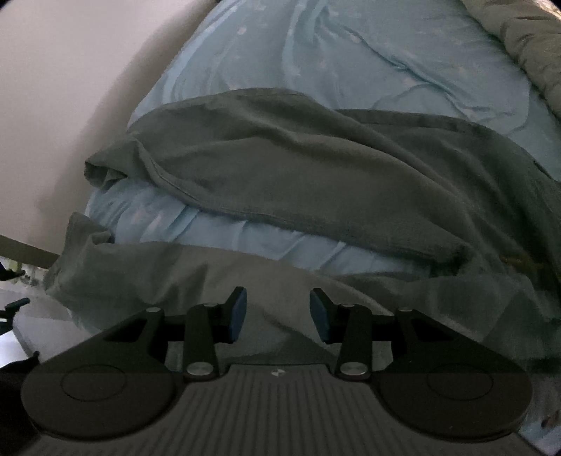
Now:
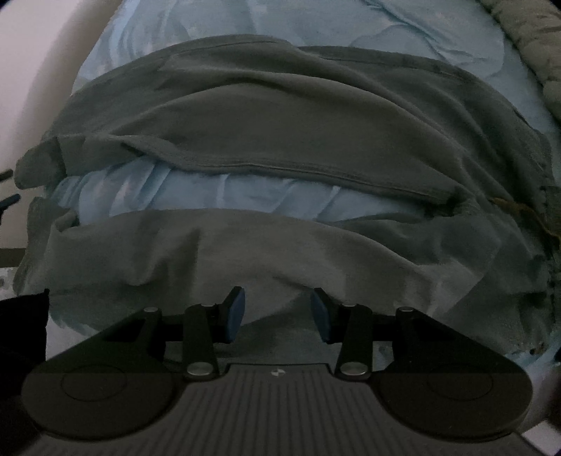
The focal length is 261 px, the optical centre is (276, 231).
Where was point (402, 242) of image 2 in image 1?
[395, 298]
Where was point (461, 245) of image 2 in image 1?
[459, 304]
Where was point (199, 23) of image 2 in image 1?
[240, 81]
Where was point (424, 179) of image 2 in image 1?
[427, 237]
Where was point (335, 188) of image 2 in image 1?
[340, 243]
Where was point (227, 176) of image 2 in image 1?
[244, 223]
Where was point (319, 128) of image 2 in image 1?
[329, 186]
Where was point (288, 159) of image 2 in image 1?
[298, 212]
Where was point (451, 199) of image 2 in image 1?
[456, 258]
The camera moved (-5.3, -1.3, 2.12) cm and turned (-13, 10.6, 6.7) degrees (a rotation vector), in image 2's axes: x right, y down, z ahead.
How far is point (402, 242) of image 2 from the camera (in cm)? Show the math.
Match in image 1: (395, 298)
Lens distortion: too large to triangulate
Depth ≈ 25.1 cm
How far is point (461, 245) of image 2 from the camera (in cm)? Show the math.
Match in image 1: (459, 304)
Lens distortion: too large to triangulate
Depth ≈ 23.1 cm
